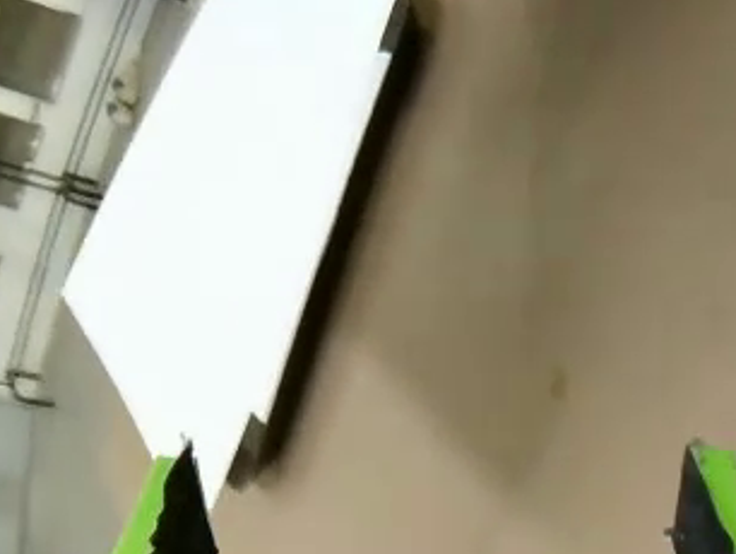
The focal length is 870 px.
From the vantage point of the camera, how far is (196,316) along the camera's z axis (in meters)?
0.335

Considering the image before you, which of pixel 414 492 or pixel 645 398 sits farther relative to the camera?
pixel 414 492

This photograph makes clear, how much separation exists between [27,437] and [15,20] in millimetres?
2220

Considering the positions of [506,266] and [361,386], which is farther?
[361,386]

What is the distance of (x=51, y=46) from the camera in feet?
13.044

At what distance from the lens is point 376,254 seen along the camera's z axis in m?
0.594

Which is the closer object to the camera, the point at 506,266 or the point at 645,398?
the point at 645,398

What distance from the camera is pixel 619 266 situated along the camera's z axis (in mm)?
421

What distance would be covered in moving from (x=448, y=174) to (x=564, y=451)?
0.203 m

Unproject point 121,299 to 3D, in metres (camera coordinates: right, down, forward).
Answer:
(-0.116, 0.012, 0.400)

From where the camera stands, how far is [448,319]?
520 mm

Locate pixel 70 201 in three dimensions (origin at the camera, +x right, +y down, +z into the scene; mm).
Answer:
(-1534, -370, 4299)

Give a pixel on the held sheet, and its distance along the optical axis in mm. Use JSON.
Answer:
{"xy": [275, 109], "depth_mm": 333}

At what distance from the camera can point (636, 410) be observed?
39.4 centimetres

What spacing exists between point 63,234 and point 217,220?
430.2 cm

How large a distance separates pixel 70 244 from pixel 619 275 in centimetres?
431.5

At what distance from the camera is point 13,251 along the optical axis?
4.255 meters

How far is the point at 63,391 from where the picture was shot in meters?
4.135
